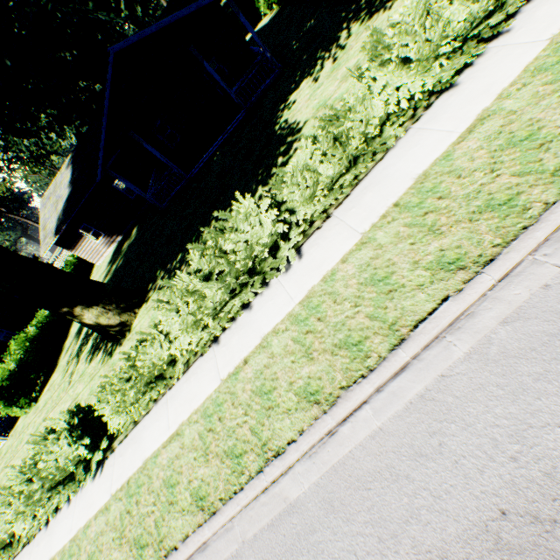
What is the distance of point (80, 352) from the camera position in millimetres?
14609

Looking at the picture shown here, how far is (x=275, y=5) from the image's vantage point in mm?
24750

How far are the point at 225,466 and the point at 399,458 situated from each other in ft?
9.46

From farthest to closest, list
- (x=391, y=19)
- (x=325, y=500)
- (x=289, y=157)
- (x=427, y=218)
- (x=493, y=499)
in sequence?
(x=289, y=157)
(x=391, y=19)
(x=427, y=218)
(x=325, y=500)
(x=493, y=499)

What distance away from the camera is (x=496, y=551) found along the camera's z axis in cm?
239

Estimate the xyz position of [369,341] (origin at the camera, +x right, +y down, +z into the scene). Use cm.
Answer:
(127, 87, 395)

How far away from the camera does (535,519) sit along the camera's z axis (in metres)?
2.33

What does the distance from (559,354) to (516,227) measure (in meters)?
1.53

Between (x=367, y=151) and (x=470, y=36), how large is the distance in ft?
8.73

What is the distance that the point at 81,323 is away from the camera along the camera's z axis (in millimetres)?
10750

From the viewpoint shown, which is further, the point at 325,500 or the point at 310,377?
the point at 310,377

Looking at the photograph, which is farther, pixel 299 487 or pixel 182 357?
pixel 182 357

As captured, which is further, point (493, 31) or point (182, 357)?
point (182, 357)

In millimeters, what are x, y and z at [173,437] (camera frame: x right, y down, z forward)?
(-2237, 3323, 5891)

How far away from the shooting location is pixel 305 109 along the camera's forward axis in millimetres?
9734

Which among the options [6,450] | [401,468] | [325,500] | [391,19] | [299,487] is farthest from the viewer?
[6,450]

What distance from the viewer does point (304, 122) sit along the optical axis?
30.7ft

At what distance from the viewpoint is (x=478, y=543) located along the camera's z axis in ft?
8.13

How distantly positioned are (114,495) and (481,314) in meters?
8.19

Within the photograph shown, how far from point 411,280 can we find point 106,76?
15517mm

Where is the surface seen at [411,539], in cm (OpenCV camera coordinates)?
(131, 258, 278)

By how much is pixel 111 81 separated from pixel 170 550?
17.0 meters

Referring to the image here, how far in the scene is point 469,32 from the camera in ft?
16.5
